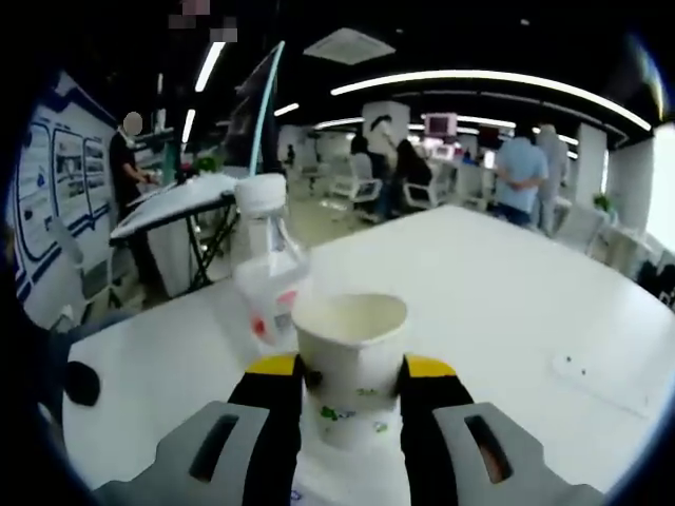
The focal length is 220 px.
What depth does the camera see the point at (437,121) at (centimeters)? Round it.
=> It's about 263cm away.
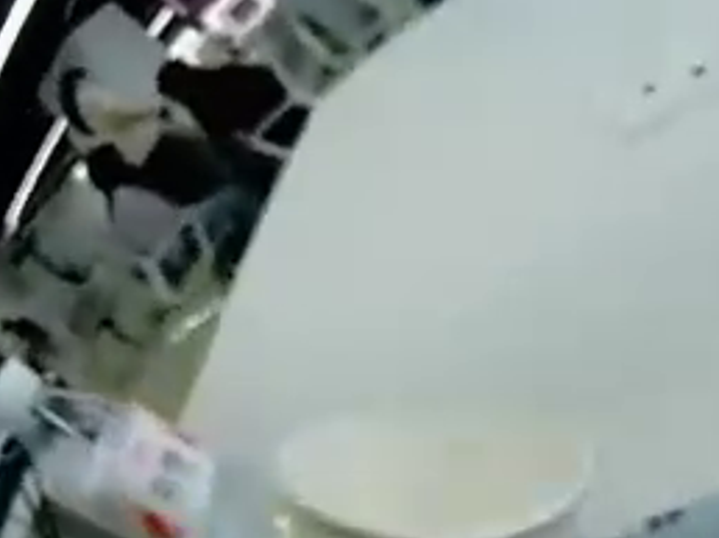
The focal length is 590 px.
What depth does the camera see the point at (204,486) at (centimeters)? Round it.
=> It's about 26cm away.
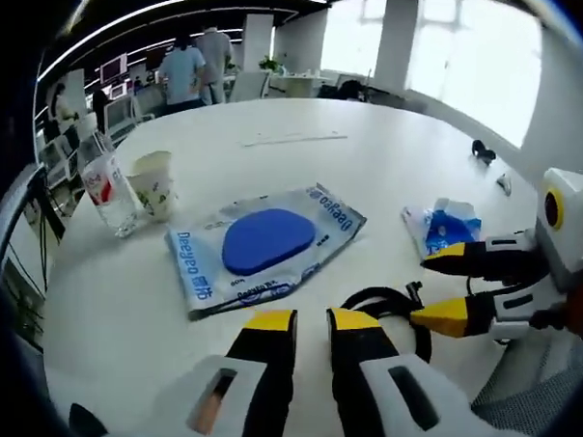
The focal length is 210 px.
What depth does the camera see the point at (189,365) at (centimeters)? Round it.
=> It's about 13cm away.
